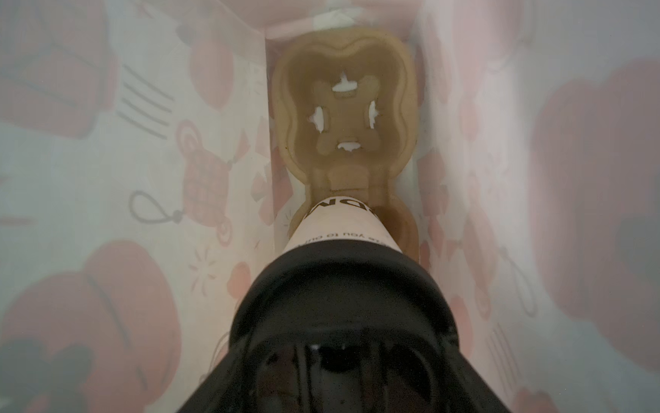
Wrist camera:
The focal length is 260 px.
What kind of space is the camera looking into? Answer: Inside a white bag with a pink and red print
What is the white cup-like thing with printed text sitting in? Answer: It's sitting in the near slot of the brown cup carrier.
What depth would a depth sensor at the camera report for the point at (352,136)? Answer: approximately 174 millimetres
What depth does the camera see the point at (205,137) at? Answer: approximately 124 millimetres
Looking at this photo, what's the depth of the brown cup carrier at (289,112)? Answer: approximately 165 millimetres
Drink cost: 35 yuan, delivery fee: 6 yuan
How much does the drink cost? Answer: 35 yuan
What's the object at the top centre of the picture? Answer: It's a brown molded pulp cup carrier with an empty cup slot.
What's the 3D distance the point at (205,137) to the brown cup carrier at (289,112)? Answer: approximately 59 millimetres
